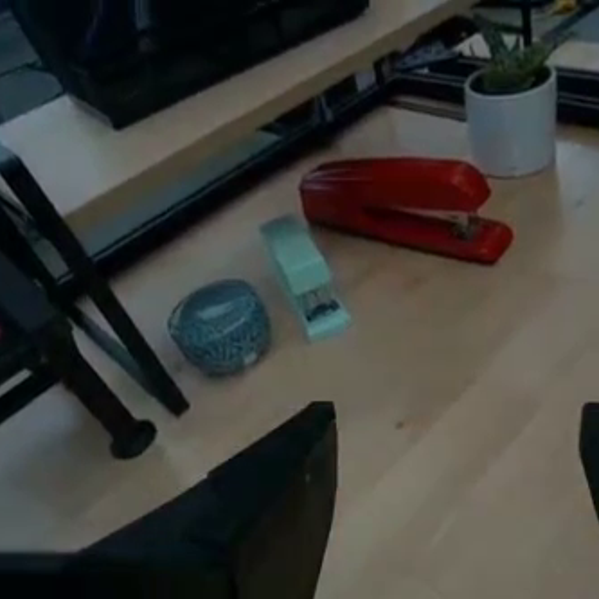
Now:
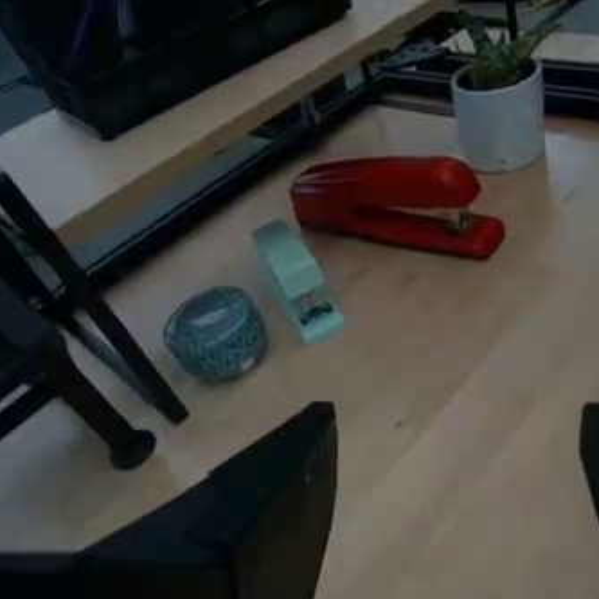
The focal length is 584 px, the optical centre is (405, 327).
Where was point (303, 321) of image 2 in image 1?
[308, 317]
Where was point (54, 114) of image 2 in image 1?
[66, 100]
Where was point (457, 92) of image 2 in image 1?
[470, 96]
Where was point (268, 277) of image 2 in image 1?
[275, 273]
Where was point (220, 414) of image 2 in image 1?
[221, 407]
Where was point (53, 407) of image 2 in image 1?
[54, 393]
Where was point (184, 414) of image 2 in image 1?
[184, 406]
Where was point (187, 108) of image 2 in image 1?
[202, 100]
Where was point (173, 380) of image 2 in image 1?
[175, 371]
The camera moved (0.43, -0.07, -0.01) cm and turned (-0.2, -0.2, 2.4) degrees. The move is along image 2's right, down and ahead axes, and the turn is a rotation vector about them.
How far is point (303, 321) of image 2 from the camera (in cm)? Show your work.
In image 1: (308, 317)
Lens distortion: small
Without the rotation = (308, 317) rotated by (0.2, 0.2, -2.4) degrees = (310, 319)
Disparity in x = 310 - 303 = 7 px, too small to triangulate
Depth ≈ 40.2 cm
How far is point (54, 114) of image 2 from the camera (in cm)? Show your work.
In image 1: (66, 100)
Lens distortion: small
Without the rotation = (66, 100) rotated by (0.2, 0.2, -2.4) degrees = (59, 112)
Disparity in x = 59 - 54 = 5 px, too small to triangulate
Depth ≈ 41.4 cm
